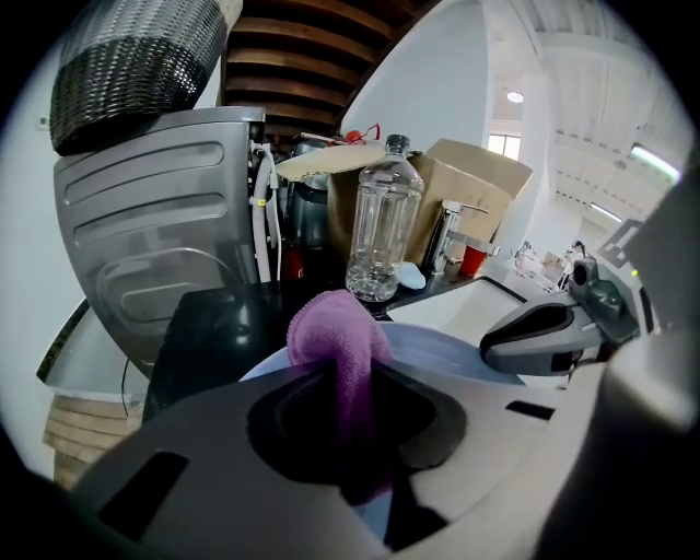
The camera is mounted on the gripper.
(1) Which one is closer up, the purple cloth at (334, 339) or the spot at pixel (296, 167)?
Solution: the purple cloth at (334, 339)
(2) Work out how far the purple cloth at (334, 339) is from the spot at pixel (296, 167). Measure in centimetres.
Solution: 32.8 centimetres
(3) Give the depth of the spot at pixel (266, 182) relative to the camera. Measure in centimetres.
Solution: 29.5 centimetres
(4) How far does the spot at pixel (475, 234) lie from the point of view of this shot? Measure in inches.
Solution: 18.4 inches
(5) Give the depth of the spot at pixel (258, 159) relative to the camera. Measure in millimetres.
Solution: 294 millimetres
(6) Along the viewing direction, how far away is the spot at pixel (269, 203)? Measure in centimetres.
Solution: 32.8 centimetres
